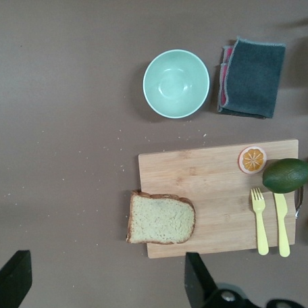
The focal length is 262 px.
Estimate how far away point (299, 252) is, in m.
0.60
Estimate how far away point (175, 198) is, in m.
0.55
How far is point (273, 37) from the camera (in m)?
0.51
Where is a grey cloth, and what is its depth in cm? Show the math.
Position in the image: (253, 77)
Edges: (245, 115), (255, 41)
Apparent size = √((255 - 245)² + (115 - 41)²) = 75 px
Real size ≈ 14.1 cm
Distance from the camera = focal length · real size / apparent size = 262 · 14.1 / 75 = 49.3 cm
